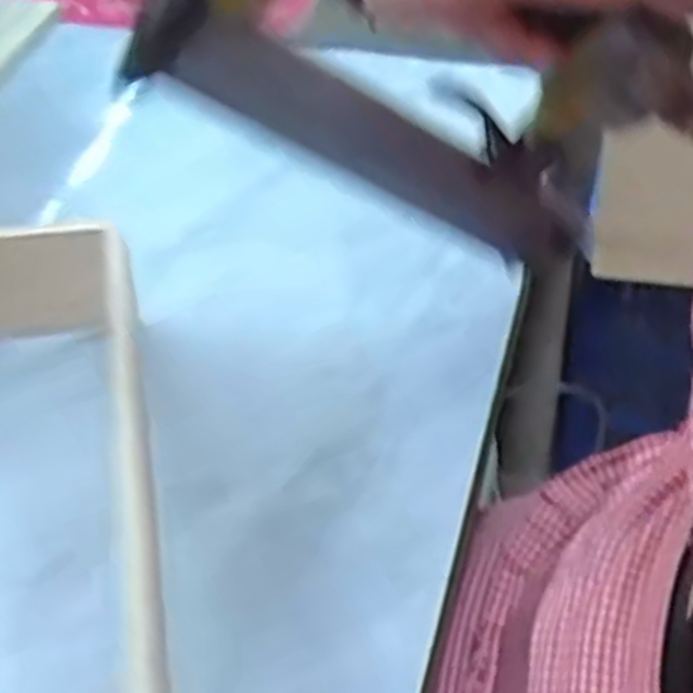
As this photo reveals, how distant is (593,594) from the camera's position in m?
0.37

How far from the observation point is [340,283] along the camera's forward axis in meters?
0.48

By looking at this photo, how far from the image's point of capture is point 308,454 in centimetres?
41.4

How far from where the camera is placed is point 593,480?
1.521 ft

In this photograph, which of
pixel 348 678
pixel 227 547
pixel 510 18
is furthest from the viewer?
pixel 227 547

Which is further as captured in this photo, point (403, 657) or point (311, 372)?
point (311, 372)

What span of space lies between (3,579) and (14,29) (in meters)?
0.43

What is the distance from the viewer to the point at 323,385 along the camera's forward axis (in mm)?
439

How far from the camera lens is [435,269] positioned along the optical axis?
0.47m

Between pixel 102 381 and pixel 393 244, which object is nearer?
pixel 102 381

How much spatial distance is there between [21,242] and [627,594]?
29.8 cm

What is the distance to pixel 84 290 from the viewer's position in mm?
441

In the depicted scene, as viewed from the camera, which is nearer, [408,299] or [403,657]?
[403,657]

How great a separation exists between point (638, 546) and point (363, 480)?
11.6 cm

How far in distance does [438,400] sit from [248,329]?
105mm

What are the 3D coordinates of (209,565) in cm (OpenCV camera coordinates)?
(-5.4, 8.6, 38.6)

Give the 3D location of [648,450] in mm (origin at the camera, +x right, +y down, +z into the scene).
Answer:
(150, 52, 461)

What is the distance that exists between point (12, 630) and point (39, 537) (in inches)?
1.50

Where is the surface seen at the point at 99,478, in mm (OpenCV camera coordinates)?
(-104, 56, 416)

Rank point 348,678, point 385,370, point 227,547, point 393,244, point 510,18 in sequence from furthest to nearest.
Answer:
point 393,244 → point 385,370 → point 227,547 → point 348,678 → point 510,18

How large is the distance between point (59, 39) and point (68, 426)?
13.58 inches

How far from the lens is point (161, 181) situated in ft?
1.81

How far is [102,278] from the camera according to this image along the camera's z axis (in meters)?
0.44
